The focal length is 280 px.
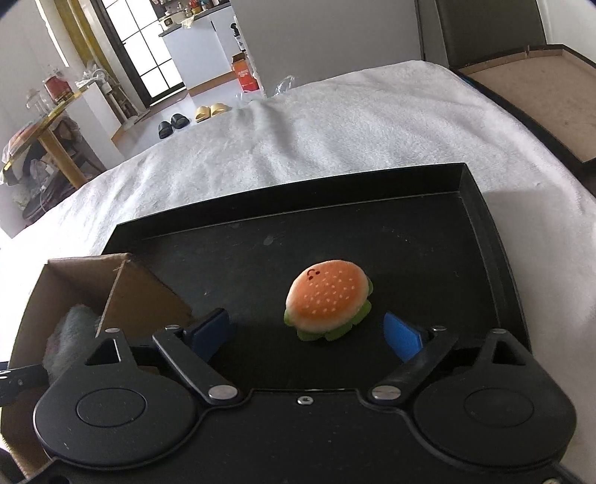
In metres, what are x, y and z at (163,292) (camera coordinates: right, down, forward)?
(-0.094, 0.031, 0.165)

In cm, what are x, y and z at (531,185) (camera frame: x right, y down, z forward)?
(21.9, -5.8, 19.8)

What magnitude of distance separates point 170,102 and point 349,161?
2.769 m

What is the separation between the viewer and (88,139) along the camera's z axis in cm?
115.1

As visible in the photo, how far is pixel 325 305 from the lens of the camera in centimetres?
16.2

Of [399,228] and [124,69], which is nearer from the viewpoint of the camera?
[399,228]

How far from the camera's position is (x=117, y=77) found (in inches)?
80.68

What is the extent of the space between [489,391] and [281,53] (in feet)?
4.606

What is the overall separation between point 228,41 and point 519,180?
2412mm

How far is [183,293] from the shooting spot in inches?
9.12

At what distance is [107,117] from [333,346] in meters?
2.987

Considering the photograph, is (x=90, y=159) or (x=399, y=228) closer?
(x=399, y=228)

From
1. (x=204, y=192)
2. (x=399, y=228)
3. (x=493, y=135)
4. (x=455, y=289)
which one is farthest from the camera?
(x=204, y=192)

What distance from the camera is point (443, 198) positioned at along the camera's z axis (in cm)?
21.8

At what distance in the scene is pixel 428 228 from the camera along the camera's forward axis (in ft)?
0.674

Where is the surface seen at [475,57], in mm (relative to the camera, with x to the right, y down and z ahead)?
(354, -392, 394)

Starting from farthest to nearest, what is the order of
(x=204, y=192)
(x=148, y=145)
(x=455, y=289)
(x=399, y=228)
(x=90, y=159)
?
(x=148, y=145), (x=90, y=159), (x=204, y=192), (x=399, y=228), (x=455, y=289)

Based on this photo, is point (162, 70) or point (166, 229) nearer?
point (166, 229)

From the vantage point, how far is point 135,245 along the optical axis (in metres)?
0.294

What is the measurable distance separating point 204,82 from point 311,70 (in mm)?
1444

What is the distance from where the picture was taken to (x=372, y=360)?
0.158 metres

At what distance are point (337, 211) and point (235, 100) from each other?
5.992ft

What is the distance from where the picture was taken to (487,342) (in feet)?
0.233
